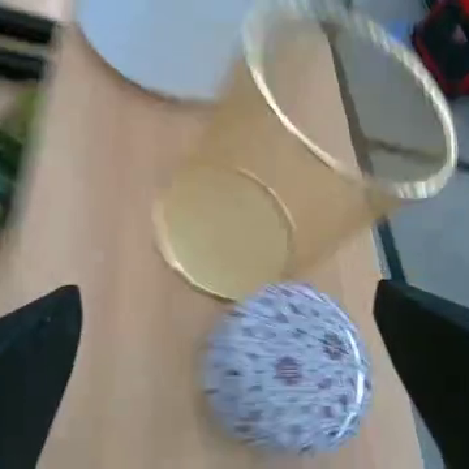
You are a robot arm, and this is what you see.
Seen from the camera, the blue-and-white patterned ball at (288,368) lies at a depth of 14.7 centimetres.
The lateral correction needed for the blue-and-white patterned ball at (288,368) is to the right.
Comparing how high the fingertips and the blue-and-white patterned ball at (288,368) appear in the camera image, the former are higher.
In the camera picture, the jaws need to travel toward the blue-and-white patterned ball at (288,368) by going down.
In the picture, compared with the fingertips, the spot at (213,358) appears lower.
